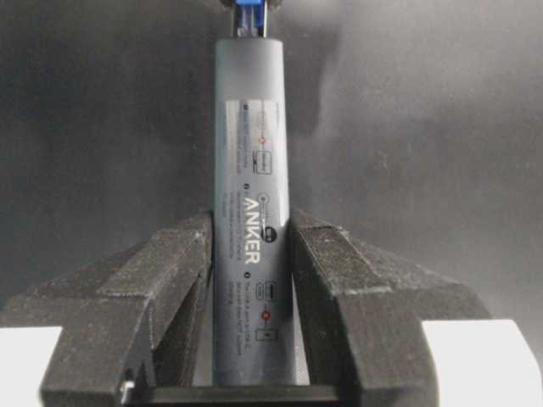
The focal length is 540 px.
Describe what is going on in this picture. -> A long, slim grey device with an Anker label lies between the dark fingers of a gripper. A blue connector is visible at its far end. The background is a plain dark grey surface.
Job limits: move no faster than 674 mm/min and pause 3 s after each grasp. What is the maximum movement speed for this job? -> The maximum movement speed is 674 mm/min.
Which is nearer to us in this shot, point column 77, row 189 or the hub near column 251, row 204? -> the hub near column 251, row 204
At what distance from the camera does point column 227, row 351 appear, in inches? -> 5.6 inches
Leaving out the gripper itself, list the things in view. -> grey Anker device with a label, blue connector, dark grey surface
What is the distance between the camera and point column 253, row 173, in inches? -> 5.8 inches
What's the depth to point column 209, row 91, in inches? -> 7.4 inches
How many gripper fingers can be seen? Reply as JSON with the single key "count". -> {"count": 2}
